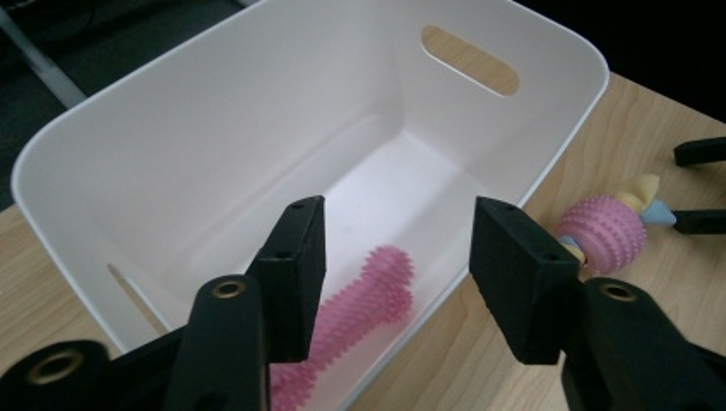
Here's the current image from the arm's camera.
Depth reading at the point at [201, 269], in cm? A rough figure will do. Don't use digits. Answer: twenty-eight centimetres
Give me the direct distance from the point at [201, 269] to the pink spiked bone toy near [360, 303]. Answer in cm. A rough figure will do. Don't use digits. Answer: twelve centimetres
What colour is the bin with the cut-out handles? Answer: White
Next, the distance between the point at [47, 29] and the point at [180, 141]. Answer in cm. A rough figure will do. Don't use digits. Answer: one hundred seventy-six centimetres
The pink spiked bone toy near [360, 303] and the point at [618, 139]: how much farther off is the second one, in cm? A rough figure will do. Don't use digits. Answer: eleven centimetres
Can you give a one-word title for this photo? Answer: Toys
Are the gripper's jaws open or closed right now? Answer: Open
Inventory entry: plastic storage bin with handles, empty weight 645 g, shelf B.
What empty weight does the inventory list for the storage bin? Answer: The inventory lists its empty weight as 645 g.
